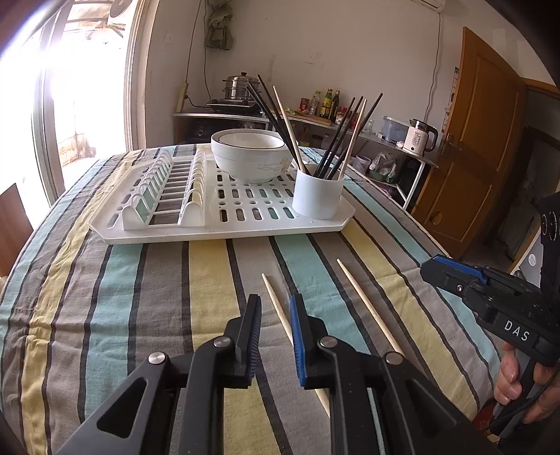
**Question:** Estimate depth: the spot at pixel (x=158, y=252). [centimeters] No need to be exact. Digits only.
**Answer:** 22

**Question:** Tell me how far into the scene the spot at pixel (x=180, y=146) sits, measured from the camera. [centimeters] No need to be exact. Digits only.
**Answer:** 51

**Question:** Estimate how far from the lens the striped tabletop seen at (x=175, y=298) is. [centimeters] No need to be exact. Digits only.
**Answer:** 18

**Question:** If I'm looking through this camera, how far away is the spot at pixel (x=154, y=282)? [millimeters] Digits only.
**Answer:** 187

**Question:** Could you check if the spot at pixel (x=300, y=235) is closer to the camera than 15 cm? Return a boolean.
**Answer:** false

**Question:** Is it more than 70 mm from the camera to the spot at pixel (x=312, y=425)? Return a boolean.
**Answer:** true

